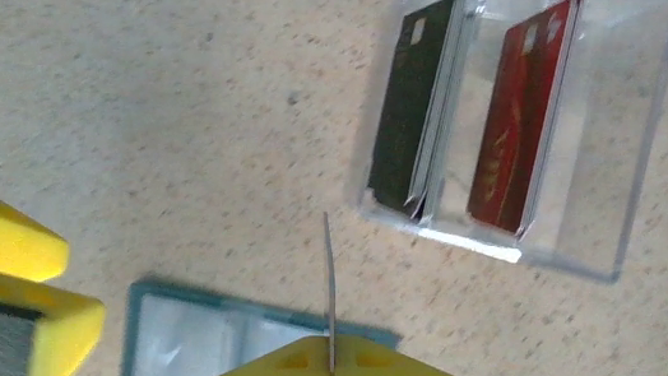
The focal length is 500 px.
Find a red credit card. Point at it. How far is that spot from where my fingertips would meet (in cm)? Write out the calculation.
Where the fingertips would meet: pixel (333, 361), depth ≈ 9.3 cm
Red credit card: pixel (537, 42), depth ≈ 19.5 cm
Ahead = object depth - fingertip depth = 19.5 - 9.3 = 10.2 cm
Right of the fingertips ≈ 8.2 cm
Down from the fingertips ≈ -8.7 cm
Total distance = √(ahead² + right² + down²) = √(10.2² + 8.2² + (-8.7)²) = 15.7 cm
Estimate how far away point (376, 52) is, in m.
0.261
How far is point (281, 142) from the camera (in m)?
0.275
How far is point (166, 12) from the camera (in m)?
0.298
